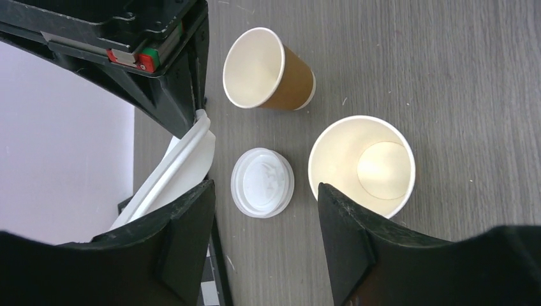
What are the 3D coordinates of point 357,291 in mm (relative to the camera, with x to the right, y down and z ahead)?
(26, 41, 82)

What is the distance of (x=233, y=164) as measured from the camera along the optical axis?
440 mm

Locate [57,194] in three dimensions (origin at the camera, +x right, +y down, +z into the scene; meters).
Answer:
(-0.435, 0.082, 0.556)

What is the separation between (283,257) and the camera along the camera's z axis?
0.371 meters

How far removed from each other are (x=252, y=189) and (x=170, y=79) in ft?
0.831

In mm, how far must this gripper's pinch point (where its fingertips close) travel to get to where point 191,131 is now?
63

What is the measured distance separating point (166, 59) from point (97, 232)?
2.067 ft

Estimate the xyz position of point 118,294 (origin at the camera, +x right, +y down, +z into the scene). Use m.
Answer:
(-0.033, 0.030, 0.059)

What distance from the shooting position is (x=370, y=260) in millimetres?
72

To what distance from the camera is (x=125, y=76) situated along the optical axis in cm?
14.9

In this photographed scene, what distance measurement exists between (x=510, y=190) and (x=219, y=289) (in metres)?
0.379

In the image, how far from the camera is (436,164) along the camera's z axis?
0.266m

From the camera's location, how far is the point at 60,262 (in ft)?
0.144

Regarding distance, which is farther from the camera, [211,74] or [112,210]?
[112,210]

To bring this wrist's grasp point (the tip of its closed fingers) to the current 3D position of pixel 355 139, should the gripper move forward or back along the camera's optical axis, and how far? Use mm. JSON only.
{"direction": "forward", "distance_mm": 120}

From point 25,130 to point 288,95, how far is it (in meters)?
0.536

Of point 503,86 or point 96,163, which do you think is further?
point 96,163

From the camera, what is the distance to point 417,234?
0.078 metres

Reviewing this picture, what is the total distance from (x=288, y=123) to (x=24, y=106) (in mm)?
522

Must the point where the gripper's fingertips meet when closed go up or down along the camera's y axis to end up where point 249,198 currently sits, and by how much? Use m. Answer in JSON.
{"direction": "down", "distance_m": 0.042}

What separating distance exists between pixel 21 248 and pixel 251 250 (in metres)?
0.392

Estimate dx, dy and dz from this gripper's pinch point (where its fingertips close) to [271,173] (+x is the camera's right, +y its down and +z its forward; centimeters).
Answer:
(0.4, 0.6, 21.3)

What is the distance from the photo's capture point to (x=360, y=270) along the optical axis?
0.080 metres

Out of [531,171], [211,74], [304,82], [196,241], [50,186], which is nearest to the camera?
[196,241]

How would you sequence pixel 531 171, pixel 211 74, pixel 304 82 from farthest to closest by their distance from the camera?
pixel 211 74
pixel 304 82
pixel 531 171

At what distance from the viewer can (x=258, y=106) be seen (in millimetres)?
294

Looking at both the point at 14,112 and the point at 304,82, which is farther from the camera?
the point at 14,112
